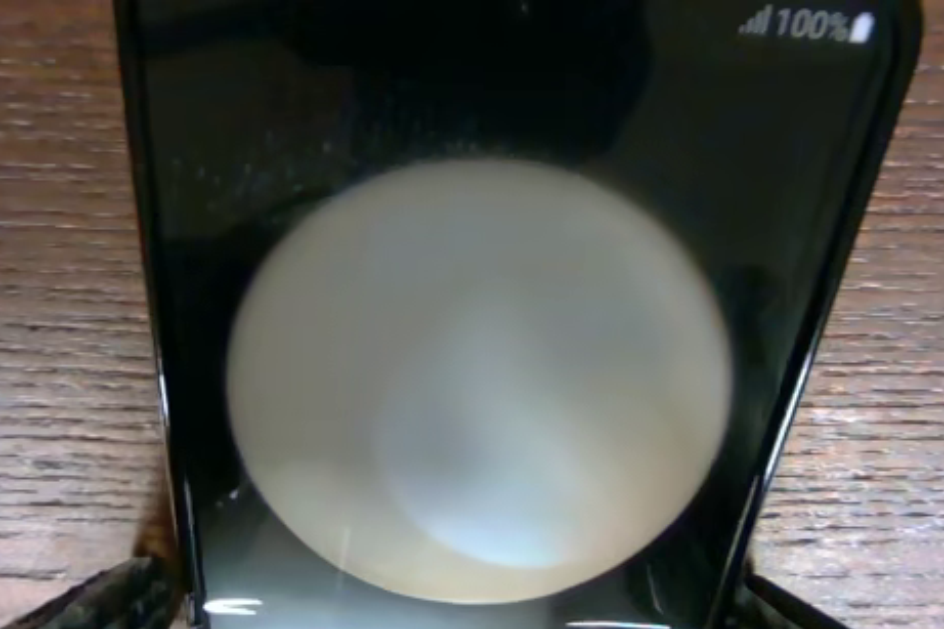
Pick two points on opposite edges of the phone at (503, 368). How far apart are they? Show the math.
Real span ≈ 7.6 cm
Edges: (160, 368), (805, 368)
Apparent span = 805 - 160 = 645 px
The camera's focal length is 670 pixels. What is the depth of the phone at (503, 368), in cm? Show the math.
Depth = focal length × real span / apparent span = 670 × 7.6 / 645 = 7.9 cm
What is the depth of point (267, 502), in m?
0.08
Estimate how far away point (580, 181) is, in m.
0.07
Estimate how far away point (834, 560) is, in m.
0.10
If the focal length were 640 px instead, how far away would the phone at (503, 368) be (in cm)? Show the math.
Depth = focal length × real span / apparent span = 640 × 7.6 / 645 = 7.5 cm
